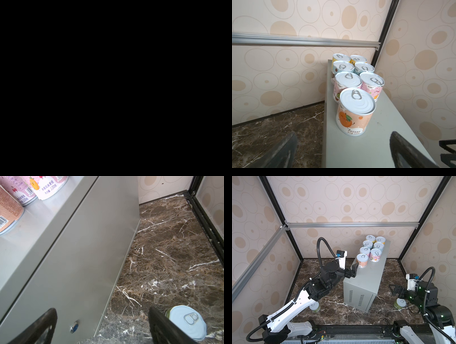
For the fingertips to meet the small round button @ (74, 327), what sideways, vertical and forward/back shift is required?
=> left: 2.5 inches, down: 6.0 inches, forward: 2.8 inches
